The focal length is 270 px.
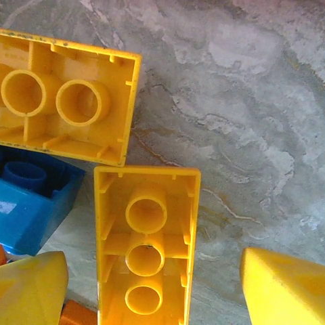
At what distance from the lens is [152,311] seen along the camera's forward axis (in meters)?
0.09

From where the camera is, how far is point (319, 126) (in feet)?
0.32

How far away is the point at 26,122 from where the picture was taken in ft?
0.25

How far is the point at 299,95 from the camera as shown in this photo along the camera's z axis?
9.5 centimetres

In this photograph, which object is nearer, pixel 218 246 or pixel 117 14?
pixel 117 14

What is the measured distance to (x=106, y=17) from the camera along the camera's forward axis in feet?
0.29

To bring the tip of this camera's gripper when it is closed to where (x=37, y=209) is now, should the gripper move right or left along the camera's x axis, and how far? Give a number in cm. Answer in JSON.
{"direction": "left", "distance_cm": 3.2}

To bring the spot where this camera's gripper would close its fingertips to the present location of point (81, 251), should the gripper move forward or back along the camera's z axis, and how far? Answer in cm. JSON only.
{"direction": "forward", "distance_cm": 1.8}

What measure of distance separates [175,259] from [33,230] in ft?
0.18

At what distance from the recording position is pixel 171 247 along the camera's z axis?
0.299 ft

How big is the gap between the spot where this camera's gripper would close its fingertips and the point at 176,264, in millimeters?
13

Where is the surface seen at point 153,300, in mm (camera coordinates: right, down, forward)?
(-3, 49, 94)

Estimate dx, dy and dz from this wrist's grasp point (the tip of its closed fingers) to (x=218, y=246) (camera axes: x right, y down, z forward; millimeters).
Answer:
(26, -1, 17)

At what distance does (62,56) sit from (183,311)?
0.322 ft

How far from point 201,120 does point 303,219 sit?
2.26 inches

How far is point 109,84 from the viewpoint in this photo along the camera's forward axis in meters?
0.08

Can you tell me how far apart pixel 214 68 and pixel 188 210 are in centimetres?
5.0

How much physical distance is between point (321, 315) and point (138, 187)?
0.06 metres

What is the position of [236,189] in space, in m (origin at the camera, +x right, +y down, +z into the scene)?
(0.029, 0.010, 0.104)

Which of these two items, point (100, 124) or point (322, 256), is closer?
point (100, 124)

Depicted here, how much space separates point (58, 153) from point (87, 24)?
0.154 ft

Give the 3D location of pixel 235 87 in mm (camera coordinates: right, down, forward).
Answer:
(26, -26, 94)

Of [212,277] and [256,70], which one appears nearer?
[256,70]

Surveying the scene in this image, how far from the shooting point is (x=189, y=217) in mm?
88

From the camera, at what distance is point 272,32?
0.09 meters
